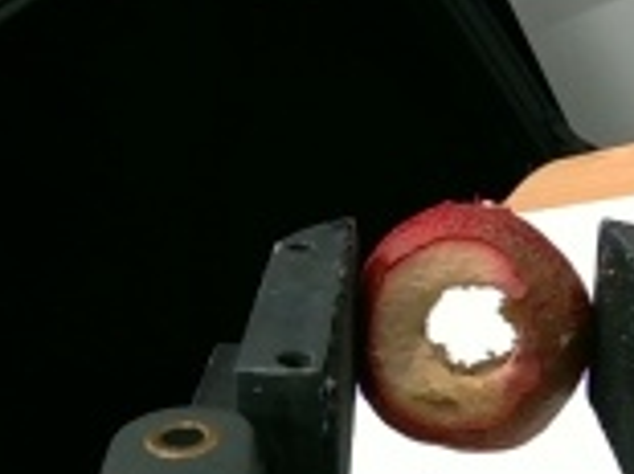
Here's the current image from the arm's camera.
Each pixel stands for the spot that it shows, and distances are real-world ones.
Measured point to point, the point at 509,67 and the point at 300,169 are 38 cm apart.
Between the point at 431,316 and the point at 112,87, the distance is 126 cm.
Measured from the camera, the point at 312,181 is 142 cm away.
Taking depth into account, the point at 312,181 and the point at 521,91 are 38 cm apart.
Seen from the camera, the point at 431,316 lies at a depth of 8 cm.
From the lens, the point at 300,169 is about 141 cm away.
